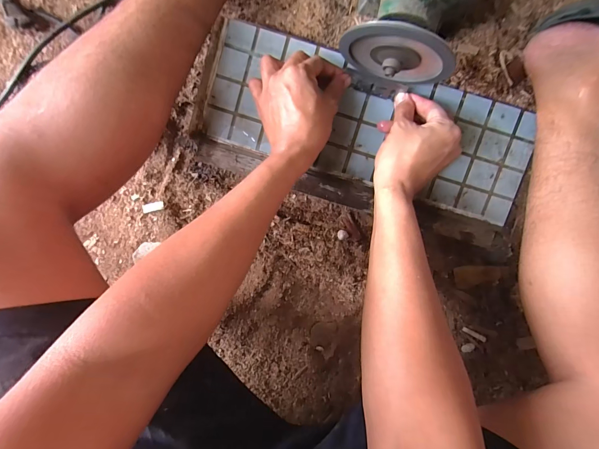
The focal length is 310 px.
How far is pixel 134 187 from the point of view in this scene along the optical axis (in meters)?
0.466

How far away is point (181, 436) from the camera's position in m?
0.304

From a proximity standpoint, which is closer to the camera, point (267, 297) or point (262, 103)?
point (262, 103)

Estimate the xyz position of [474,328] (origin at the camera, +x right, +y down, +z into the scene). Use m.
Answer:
(0.268, 0.160, 0.479)

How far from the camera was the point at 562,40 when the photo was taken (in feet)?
1.318

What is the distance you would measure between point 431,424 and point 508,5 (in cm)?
52.5

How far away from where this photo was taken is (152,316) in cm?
22.6

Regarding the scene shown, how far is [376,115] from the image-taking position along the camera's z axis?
16.44 inches

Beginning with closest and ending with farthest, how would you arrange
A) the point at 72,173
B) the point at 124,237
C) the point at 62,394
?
the point at 62,394 < the point at 72,173 < the point at 124,237

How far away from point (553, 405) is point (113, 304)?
41.2cm

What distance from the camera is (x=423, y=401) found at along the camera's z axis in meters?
0.251

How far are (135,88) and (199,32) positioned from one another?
4.79 inches

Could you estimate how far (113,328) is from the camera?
213 mm

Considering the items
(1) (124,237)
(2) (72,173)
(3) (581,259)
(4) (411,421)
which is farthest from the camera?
(1) (124,237)

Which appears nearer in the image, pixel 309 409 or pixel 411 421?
pixel 411 421

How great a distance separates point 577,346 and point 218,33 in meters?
0.545

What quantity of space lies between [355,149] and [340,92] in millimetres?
78

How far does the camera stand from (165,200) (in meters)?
0.465

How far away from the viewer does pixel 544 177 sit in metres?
0.384

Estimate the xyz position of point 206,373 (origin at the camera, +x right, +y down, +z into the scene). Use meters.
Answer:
(-0.113, 0.181, 0.379)

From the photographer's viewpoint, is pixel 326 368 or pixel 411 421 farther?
pixel 326 368

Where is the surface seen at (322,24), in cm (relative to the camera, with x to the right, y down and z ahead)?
(3.1, -27.0, 42.1)

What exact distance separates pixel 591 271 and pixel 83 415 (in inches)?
17.86
